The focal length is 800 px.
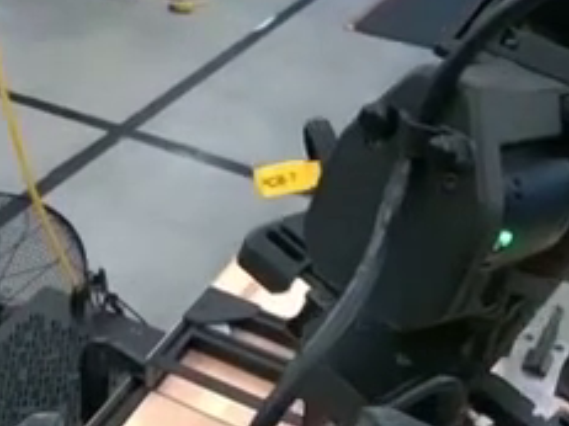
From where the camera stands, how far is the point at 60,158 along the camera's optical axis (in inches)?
102.06

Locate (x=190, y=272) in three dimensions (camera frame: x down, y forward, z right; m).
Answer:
(0.163, 2.190, -0.262)

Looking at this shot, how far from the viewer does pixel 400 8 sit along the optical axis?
13.093 feet

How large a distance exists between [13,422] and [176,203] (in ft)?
4.781

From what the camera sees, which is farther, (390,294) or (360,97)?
(360,97)

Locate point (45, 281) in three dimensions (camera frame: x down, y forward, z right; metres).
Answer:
(0.133, 1.503, -0.466)

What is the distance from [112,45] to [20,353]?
244.7 centimetres

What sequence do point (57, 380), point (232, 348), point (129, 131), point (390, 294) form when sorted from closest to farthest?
point (390, 294) < point (232, 348) < point (57, 380) < point (129, 131)

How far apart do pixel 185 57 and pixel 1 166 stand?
3.437 feet

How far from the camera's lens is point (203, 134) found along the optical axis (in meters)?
2.831

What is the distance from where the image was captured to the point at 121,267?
2.173 metres

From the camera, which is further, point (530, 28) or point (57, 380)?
point (57, 380)

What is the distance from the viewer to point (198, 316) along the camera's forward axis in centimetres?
79.9

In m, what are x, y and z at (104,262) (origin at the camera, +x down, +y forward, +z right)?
(0.136, 2.175, -0.502)

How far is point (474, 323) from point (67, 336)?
98.1 cm

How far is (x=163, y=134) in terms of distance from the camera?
2.804 meters

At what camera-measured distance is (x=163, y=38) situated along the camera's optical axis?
3502mm

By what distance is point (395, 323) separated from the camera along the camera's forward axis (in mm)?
265

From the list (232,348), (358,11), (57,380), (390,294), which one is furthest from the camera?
(358,11)

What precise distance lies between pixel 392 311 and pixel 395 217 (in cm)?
3.1

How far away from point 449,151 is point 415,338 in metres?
0.086

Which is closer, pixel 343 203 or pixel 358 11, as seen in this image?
pixel 343 203

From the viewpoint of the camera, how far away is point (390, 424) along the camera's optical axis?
0.328 feet
